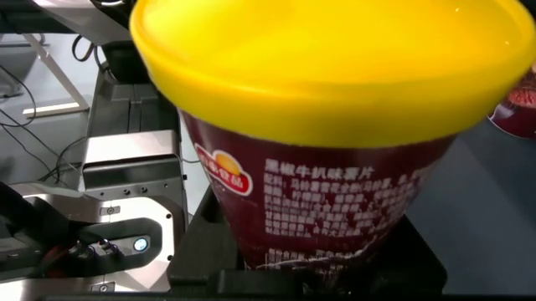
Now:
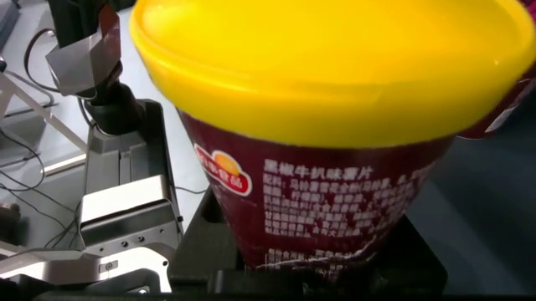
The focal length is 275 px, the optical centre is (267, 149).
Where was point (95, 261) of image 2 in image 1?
[97, 203]
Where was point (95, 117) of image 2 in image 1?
[109, 60]
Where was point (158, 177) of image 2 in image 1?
[168, 132]
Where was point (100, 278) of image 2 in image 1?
[101, 220]
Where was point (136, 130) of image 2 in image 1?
[150, 83]
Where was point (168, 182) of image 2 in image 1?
[178, 138]
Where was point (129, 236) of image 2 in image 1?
[132, 185]
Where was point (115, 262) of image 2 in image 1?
[117, 207]
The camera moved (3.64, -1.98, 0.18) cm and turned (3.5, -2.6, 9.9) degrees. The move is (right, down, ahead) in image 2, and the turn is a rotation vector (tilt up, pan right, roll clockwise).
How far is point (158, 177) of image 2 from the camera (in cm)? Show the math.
Same point in image 1: (168, 132)
Lens distortion: small
Corrected for the turn = (168, 132) rotated by (-3.5, 2.6, -9.9) degrees = (182, 165)
Parallax in x = 182 - 158 = 24 px
Pixels from centre = 182 - 267 = -85 px
Depth = (focal length × move right - pixels from centre × move ahead) / parallax = (275 × 3.64 - (-85) × 0.18) / 24 = (1001 - (-15.3)) / 24 = 1016.3 / 24 = 42.3 cm
